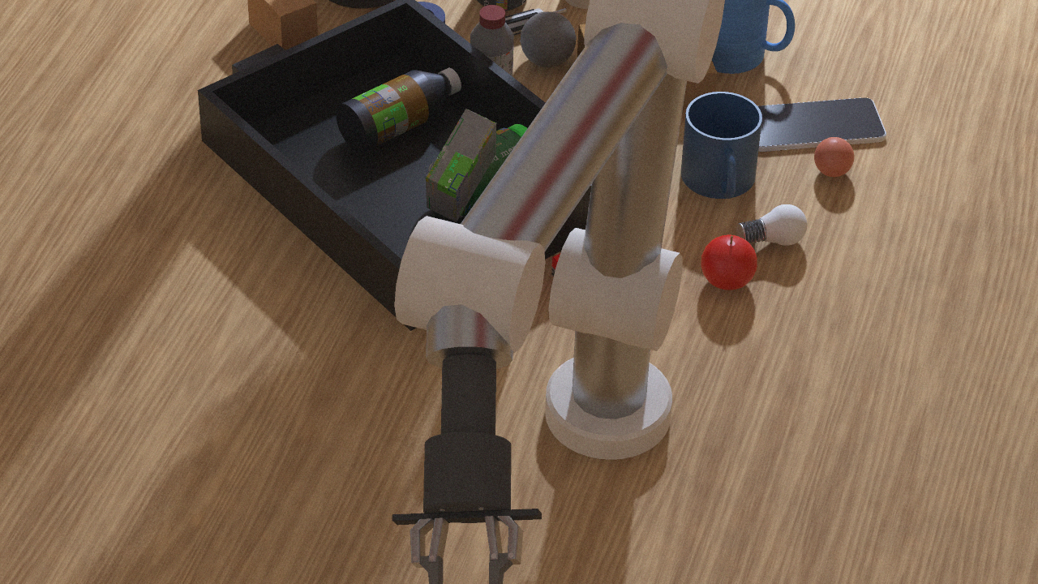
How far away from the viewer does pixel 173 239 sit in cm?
277.8

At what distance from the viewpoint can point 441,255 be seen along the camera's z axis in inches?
86.38

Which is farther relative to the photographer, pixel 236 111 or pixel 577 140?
pixel 236 111

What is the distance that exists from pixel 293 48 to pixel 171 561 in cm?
72.7

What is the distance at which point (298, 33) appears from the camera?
301.4cm

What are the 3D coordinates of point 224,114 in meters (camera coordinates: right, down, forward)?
(-0.332, -0.199, 2.823)

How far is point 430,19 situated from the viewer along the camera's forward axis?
9.702 ft

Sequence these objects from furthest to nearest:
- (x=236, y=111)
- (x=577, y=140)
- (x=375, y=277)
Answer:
(x=236, y=111) → (x=375, y=277) → (x=577, y=140)

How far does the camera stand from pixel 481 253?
86.27 inches

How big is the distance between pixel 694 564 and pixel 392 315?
46.2 centimetres

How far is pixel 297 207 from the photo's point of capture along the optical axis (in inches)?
109.19

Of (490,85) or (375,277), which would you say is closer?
(375,277)

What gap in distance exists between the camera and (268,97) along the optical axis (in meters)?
2.917

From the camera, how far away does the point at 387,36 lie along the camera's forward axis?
299.2 centimetres

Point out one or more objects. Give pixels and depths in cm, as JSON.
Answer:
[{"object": "mug", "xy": [721, 144], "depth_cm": 279.3}, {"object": "box", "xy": [461, 165], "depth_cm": 267.6}]

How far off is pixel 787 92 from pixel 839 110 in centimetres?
7.2

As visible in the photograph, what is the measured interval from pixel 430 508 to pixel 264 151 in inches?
29.22

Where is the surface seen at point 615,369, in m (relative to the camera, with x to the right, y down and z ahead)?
(0.096, 0.077, 2.494)
